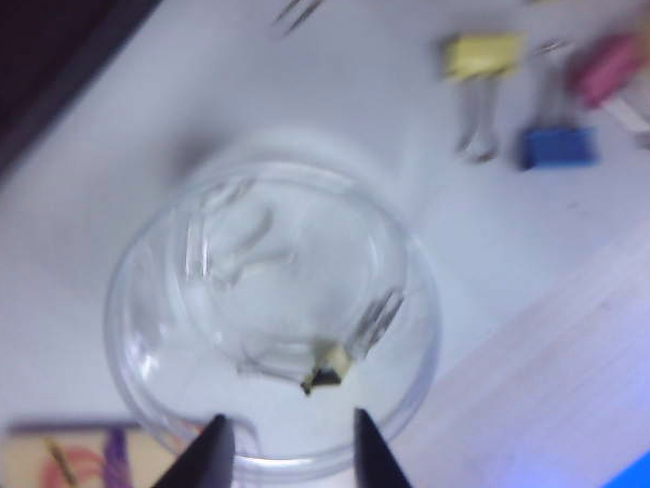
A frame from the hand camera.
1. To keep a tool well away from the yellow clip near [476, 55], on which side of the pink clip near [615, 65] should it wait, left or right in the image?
Right.
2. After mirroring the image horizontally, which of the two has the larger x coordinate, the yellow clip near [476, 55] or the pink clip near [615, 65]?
The yellow clip.
